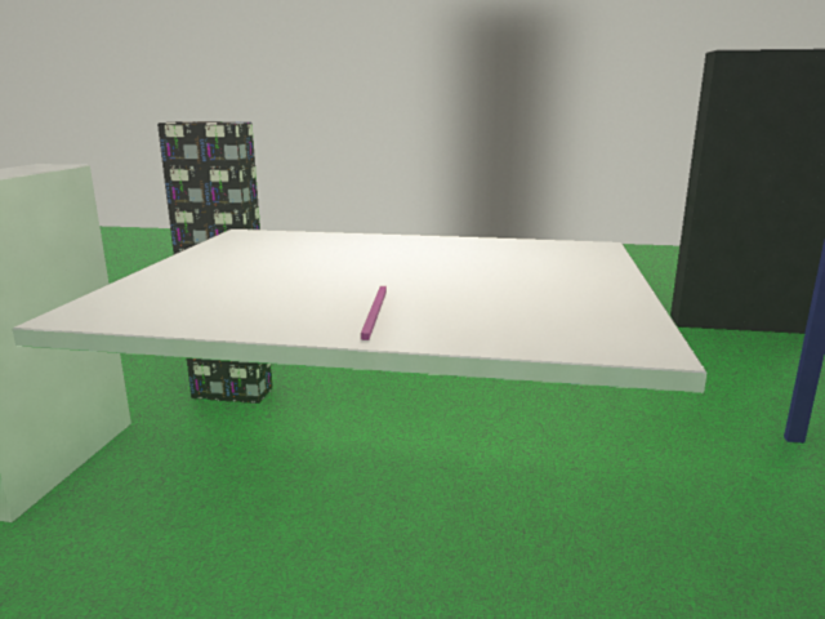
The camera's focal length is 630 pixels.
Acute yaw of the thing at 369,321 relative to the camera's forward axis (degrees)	4
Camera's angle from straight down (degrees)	72
